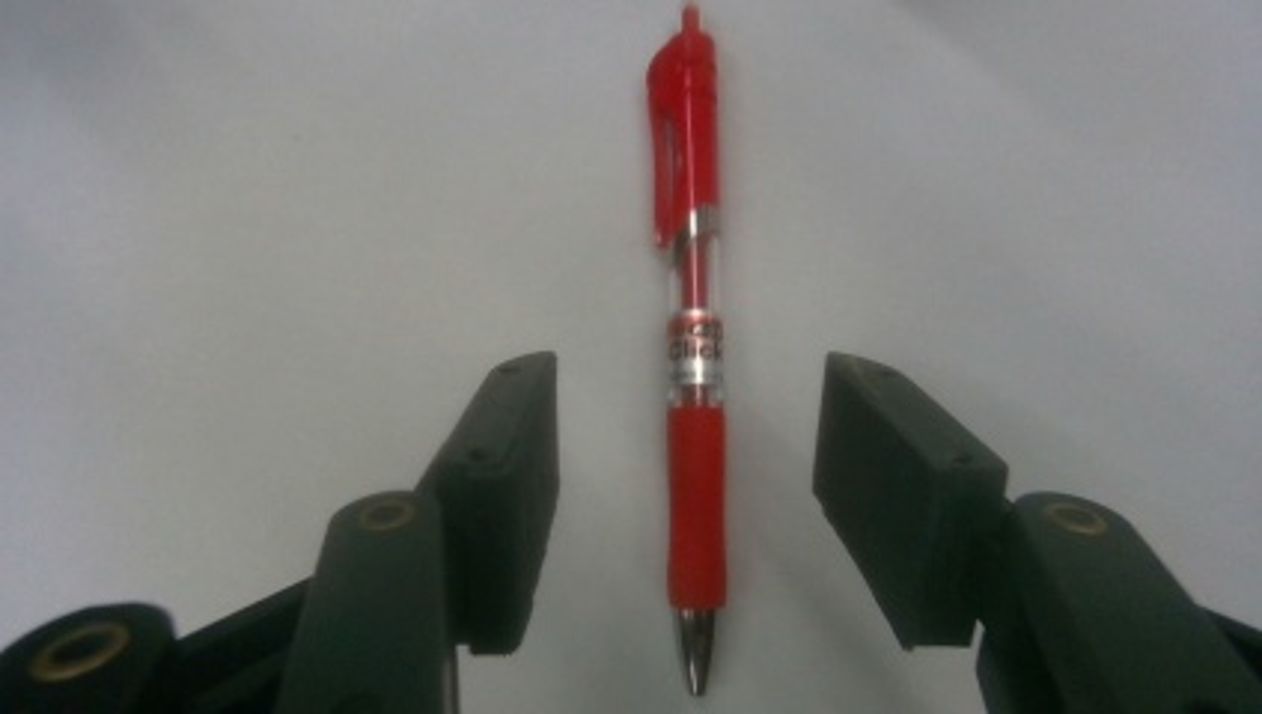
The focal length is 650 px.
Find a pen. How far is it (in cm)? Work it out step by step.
Location: (680, 69)
Opposite edges: (669, 351), (722, 350)
Apparent size = √((722 - 669)² + (351 - 350)²) = 53 px
Physical size ≈ 1.1 cm
Depth = focal length · physical size / apparent size = 650 · 1.1 / 53 = 13.5 cm
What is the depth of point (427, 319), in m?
0.151
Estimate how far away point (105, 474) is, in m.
0.151
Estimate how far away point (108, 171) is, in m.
0.169
